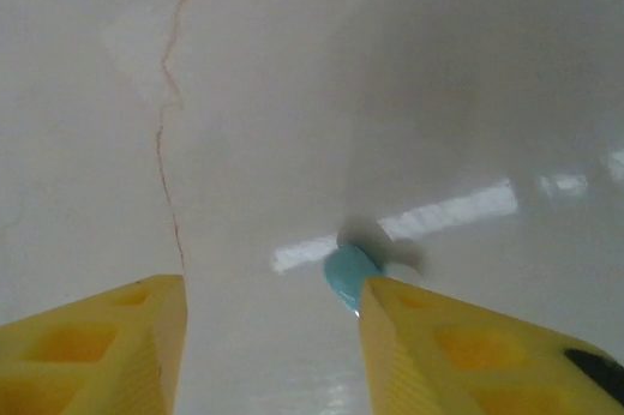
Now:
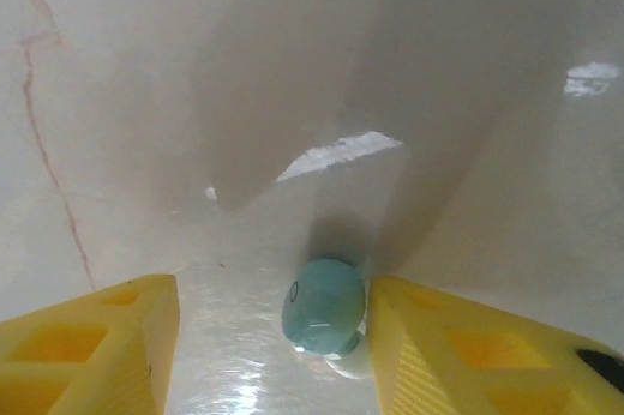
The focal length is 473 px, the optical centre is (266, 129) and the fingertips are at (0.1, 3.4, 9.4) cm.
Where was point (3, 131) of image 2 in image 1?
[139, 164]
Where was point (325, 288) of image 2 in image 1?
[351, 268]
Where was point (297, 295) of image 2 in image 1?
[330, 268]
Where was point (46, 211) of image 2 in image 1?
[159, 220]
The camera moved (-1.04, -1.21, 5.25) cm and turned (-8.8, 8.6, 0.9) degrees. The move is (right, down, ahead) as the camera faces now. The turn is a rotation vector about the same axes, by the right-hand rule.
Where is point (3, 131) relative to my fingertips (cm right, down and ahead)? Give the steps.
In image 1: (139, 164)
Lens distortion: small
Without the rotation = (139, 164) rotated by (8.8, -8.6, -0.9) degrees = (59, 94)
Parallax in x = 59 - 3 = 56 px
Pixels from centre = 59 - 266 = -207 px
Depth = (focal length × move right - pixels from centre × move ahead) / parallax = (473 × (-1.04) - (-207) × 5.25) / 56 = (-491.92 - (-1086.75)) / 56 = 594.83 / 56 = 10.6 cm
Right of the camera = (x - centre x) × depth / focal length = (3 - 266) × 10.6 / 473 = -5.9 cm
Down from the camera = (y - centre y) × depth / focal length = (131 - 129) × 10.6 / 473 = 0.0 cm
From the fingertips = (right, down, depth) - fingertips = (-5.9, 0.0, 10.6) - (0.1, 3.4, 9.4) = (-6.0, -3.4, 1.2) cm
Between the fingers? no
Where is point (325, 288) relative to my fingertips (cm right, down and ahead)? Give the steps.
In image 1: (351, 268)
Lens distortion: small
Without the rotation = (351, 268) rotated by (8.8, -8.6, -0.9) degrees = (279, 190)
Parallax in y = 190 - 288 = -98 px
Pixels from centre = 190 - 129 = 61 px
Depth = (focal length × move down - pixels from centre × move ahead) / parallax = (473 × (-1.21) - 61 × 5.25) / (-98) = (-572.33 - 320.25) / (-98) = -892.58 / (-98) = 9.1 cm
Right of the camera = (x - centre x) × depth / focal length = (325 - 266) × 9.1 / 473 = 1.1 cm
Down from the camera = (y - centre y) × depth / focal length = (288 - 129) × 9.1 / 473 = 3.1 cm
From the fingertips = (right, down, depth) - fingertips = (1.1, 3.1, 9.1) - (0.1, 3.4, 9.4) = (1.0, -0.3, -0.3) cm
Between the fingers? yes
